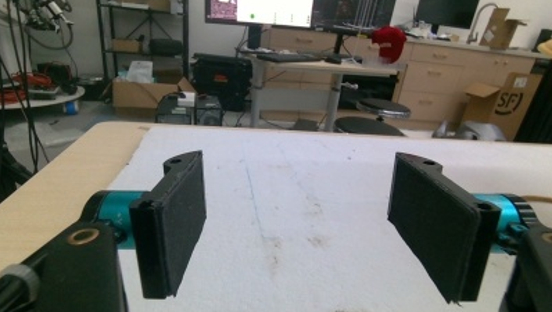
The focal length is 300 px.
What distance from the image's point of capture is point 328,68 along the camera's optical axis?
1.557m

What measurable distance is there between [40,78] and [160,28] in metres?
1.149

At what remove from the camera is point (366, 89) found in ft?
9.344

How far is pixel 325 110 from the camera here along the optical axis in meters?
2.183

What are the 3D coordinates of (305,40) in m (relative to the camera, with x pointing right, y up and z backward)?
(0.251, 0.970, -2.547)

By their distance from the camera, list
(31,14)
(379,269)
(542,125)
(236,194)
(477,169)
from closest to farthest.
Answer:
(379,269) < (236,194) < (477,169) < (542,125) < (31,14)

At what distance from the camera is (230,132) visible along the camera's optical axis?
46.0cm

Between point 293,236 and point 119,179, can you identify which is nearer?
point 293,236

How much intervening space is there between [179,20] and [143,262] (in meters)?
3.231

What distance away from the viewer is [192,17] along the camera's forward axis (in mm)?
2864

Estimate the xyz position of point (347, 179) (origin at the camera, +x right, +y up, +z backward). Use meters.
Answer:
(0.083, -0.028, -0.352)

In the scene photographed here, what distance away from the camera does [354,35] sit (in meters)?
1.908

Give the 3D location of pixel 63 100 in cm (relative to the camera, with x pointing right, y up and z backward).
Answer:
(-159.0, 41.4, -219.9)

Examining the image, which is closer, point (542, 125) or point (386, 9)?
point (542, 125)

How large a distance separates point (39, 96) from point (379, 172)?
258.7 cm

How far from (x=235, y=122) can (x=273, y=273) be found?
8.111ft

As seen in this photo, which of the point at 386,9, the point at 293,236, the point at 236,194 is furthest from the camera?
the point at 386,9

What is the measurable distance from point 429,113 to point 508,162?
2773 mm

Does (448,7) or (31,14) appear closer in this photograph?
(31,14)

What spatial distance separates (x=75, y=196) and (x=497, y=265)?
0.375 meters

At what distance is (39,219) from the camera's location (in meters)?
0.247

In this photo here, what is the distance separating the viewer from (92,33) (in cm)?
266.5

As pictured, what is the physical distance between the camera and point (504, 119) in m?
2.669
